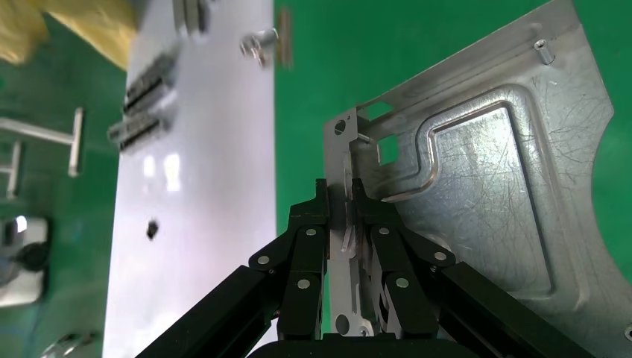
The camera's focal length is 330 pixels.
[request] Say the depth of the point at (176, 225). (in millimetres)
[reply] About 547 millimetres from the camera.
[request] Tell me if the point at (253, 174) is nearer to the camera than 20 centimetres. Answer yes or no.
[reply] No.
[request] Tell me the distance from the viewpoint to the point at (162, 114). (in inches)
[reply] Depth: 23.4 inches.
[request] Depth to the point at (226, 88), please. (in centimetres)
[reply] Estimated at 52.5 centimetres.
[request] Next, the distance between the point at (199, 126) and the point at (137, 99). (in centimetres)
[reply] Around 17.9 centimetres, point to point.
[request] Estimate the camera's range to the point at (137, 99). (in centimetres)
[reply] The point at (137, 99) sits about 61.7 centimetres away.
